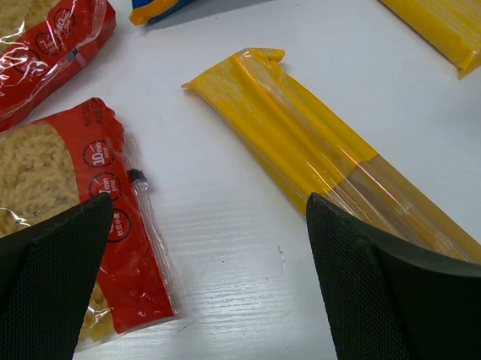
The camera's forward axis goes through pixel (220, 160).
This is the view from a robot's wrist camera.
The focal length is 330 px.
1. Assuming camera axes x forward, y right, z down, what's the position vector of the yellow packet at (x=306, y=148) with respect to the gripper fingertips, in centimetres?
(7.6, 6.4, -2.5)
